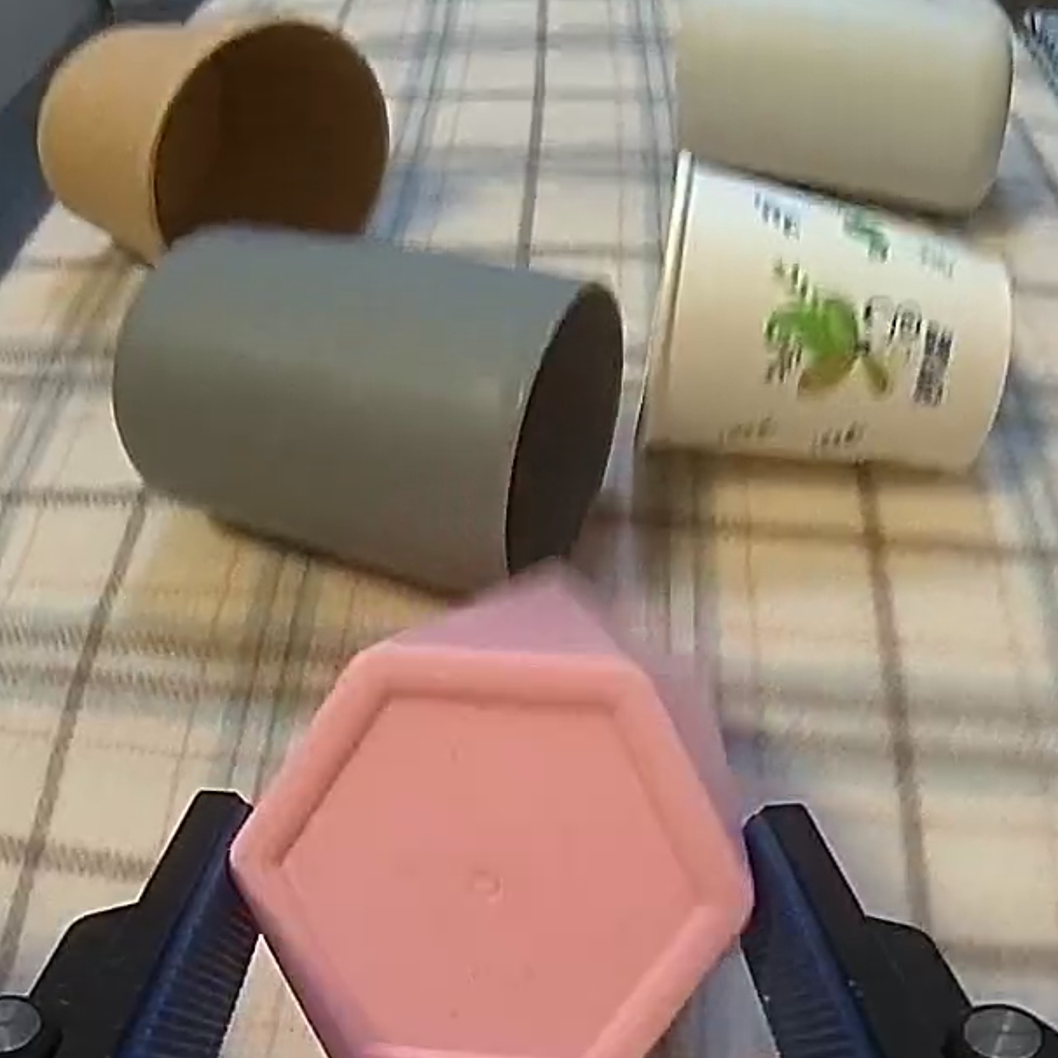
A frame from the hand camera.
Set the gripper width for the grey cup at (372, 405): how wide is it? approx. 66 millimeters
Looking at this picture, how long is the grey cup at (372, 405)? approx. 114 millimeters
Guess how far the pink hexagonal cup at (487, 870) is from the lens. approx. 100 millimeters
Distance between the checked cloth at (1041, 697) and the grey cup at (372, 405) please approx. 156 millimeters
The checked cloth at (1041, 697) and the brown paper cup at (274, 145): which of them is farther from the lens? the brown paper cup
